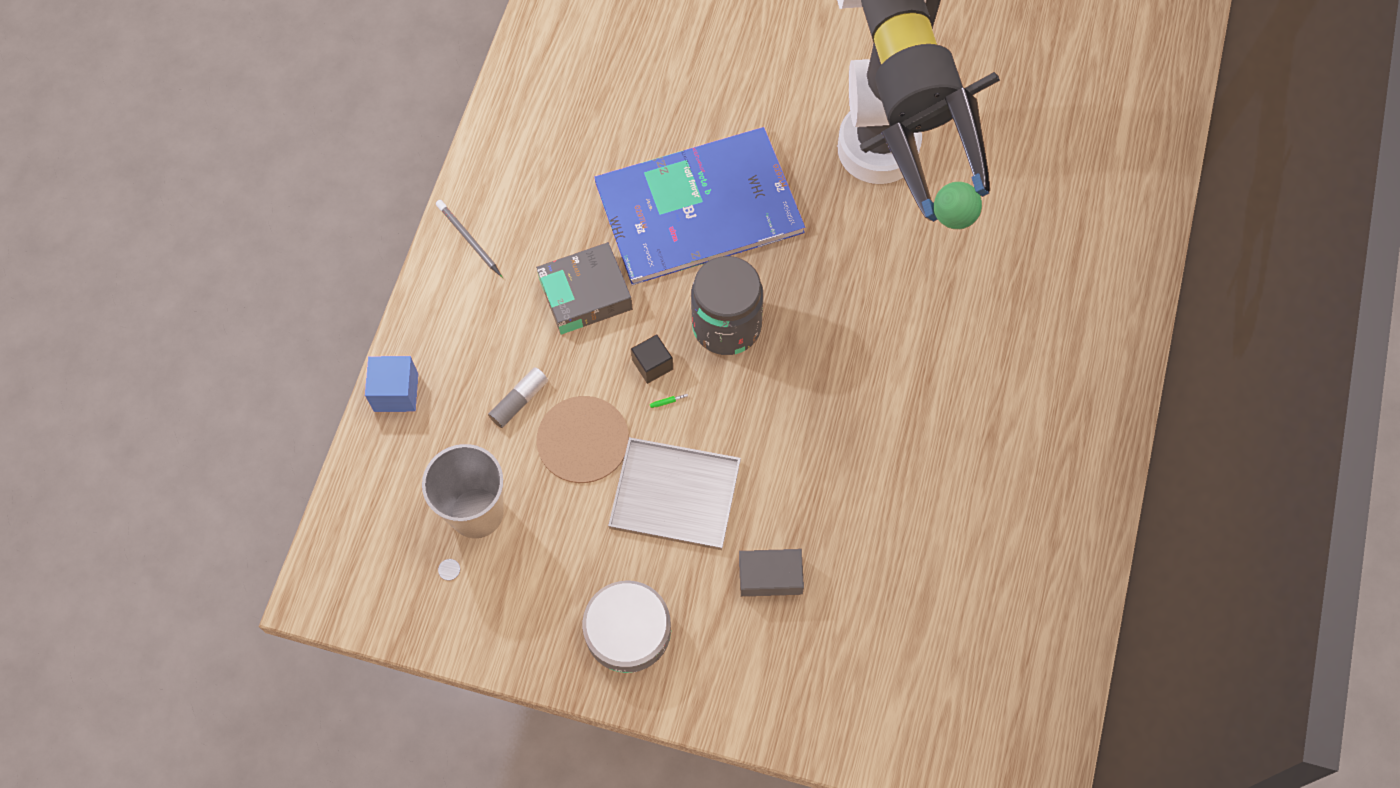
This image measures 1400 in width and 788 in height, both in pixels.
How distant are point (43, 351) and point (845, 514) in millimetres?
1379

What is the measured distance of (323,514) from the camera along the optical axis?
1.551 meters

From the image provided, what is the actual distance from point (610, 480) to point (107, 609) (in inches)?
38.05

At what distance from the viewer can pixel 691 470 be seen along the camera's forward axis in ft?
5.123

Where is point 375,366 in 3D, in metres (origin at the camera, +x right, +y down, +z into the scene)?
(-0.333, -0.028, 1.566)

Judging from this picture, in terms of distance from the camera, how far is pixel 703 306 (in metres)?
1.533

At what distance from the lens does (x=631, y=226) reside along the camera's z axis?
166.2 cm

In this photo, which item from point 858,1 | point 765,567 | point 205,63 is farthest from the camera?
point 205,63

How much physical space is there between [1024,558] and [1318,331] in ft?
1.715

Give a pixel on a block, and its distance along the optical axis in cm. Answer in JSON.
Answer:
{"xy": [771, 572], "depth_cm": 149.3}

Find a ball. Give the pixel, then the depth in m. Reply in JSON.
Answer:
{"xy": [957, 205], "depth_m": 1.245}

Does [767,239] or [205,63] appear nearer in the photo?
[767,239]

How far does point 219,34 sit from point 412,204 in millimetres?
473

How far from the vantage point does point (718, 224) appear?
166.1 centimetres

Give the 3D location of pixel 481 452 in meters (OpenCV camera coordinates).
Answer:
(-0.212, 0.057, 1.480)

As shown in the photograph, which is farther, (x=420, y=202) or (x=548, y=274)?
(x=420, y=202)

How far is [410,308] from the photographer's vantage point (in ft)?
5.383

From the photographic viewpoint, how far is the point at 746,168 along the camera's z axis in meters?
1.688

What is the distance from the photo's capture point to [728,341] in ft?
5.172
